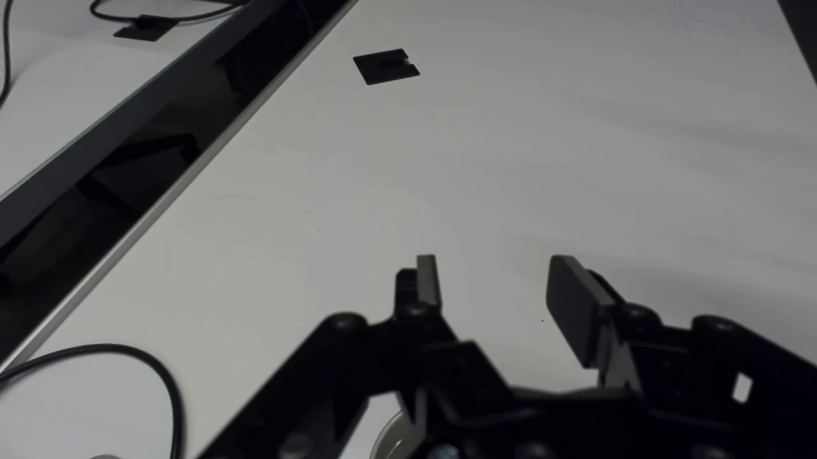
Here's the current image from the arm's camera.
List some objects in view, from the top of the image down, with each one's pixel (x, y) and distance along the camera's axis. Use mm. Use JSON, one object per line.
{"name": "black square plate", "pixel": [146, 27], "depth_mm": 691}
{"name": "black square plate", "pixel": [382, 67], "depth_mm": 676}

